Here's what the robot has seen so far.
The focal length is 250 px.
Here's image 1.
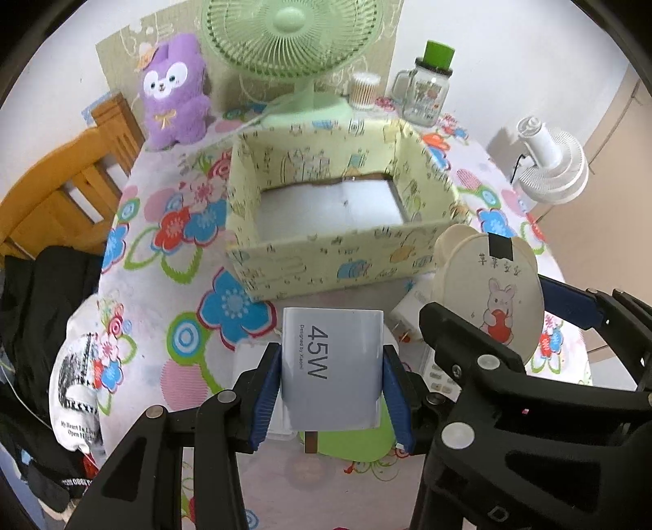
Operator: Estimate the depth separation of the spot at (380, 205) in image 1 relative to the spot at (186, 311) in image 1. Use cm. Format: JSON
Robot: {"value_cm": 5.8}
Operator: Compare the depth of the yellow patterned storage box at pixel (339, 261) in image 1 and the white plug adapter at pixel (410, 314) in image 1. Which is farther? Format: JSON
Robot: {"value": "white plug adapter"}
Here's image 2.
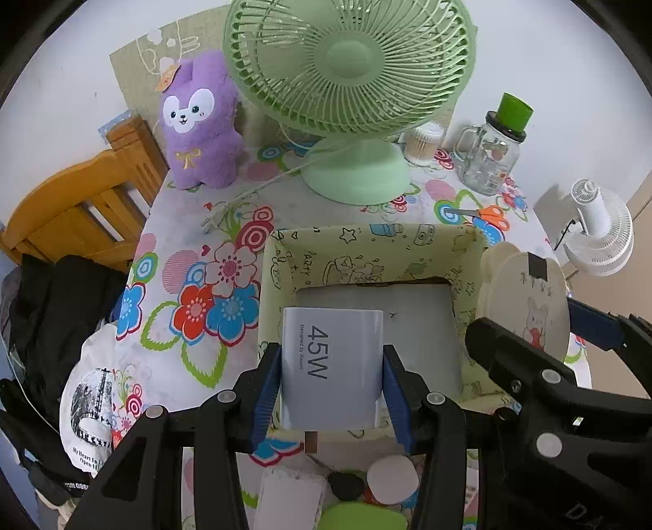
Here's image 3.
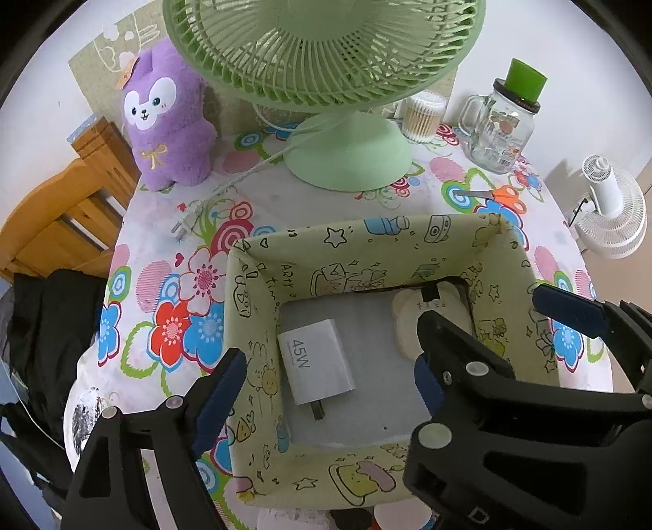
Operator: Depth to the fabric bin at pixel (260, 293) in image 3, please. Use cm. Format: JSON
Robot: {"value_cm": 16.4}
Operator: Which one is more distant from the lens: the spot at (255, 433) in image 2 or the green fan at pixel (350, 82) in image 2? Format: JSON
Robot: {"value": "green fan at pixel (350, 82) in image 2"}
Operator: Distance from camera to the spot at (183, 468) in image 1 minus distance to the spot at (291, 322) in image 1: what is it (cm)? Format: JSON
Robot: {"value_cm": 6.6}
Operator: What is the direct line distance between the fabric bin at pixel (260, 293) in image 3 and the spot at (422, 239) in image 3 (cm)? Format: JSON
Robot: {"value_cm": 11.2}
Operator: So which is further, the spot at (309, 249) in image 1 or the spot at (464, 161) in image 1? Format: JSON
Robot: {"value": "spot at (464, 161) in image 1"}
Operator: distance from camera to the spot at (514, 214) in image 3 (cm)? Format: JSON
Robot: {"value_cm": 26.8}
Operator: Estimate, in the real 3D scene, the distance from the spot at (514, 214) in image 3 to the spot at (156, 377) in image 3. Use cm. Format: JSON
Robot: {"value_cm": 48.1}
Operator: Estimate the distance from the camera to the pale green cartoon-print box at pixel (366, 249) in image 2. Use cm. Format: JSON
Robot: {"value_cm": 20.9}
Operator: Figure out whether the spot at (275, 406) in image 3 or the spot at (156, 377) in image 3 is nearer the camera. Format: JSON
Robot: {"value": "spot at (275, 406) in image 3"}
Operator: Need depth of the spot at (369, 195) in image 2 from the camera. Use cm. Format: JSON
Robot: {"value_cm": 33.5}
